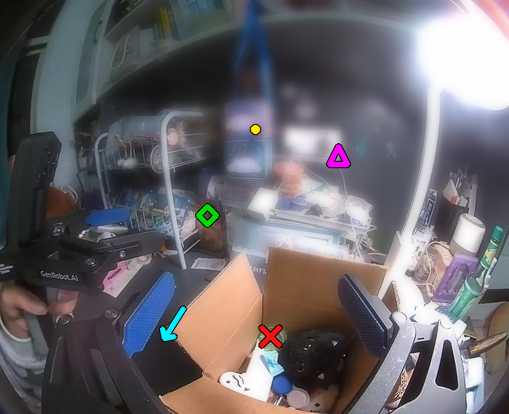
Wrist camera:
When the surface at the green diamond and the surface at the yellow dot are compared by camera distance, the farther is the surface at the green diamond.
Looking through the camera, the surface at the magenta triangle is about 46.3 cm away.
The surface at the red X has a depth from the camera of 24.6 cm.
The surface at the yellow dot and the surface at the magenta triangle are 23.7 cm apart.
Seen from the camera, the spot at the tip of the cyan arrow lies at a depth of 27.6 cm.
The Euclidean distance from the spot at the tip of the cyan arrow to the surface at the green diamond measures 30.8 cm.
